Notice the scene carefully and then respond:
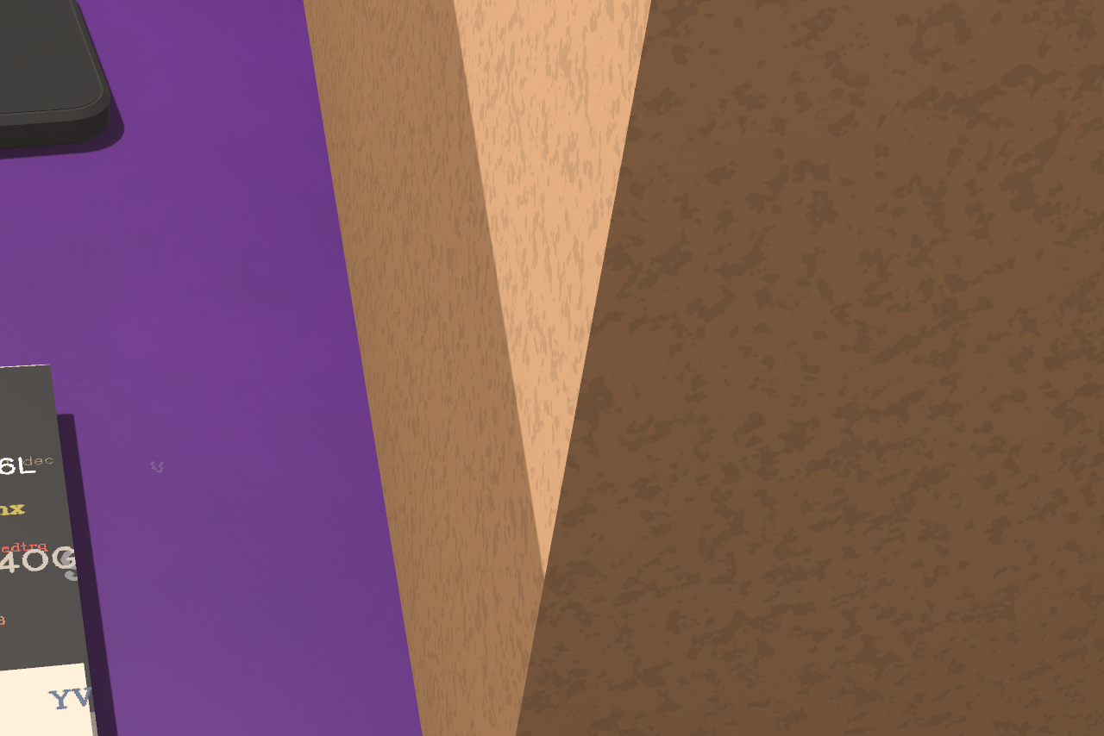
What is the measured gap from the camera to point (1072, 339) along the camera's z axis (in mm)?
223

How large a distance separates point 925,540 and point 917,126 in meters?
0.06

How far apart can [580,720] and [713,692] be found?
0.64 inches

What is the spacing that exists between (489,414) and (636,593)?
3.8cm

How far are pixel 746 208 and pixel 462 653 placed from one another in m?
0.10

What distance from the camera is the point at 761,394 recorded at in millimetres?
221

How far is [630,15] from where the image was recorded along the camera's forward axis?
195 millimetres

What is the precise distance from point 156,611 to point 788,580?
0.13m

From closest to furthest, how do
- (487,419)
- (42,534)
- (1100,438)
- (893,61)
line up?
(893,61) → (1100,438) → (487,419) → (42,534)

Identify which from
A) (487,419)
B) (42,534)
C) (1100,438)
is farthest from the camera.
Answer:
(42,534)

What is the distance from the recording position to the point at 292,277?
0.40m

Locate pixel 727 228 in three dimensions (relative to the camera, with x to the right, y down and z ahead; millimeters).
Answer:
(17, -14, 206)

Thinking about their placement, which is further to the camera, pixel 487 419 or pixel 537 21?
pixel 487 419

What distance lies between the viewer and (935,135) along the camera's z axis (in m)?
0.20

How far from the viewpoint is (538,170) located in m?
0.23

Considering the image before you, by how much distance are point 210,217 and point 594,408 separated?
213mm

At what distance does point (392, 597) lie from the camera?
339mm

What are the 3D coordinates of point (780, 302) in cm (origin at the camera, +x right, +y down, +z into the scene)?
(2.3, -0.7, 21.3)

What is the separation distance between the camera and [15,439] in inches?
13.51

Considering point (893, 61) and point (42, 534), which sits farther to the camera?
point (42, 534)

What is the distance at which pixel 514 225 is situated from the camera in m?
0.25

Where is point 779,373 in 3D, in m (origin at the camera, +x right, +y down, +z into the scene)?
(0.024, 0.001, 0.219)

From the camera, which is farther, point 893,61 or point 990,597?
point 990,597
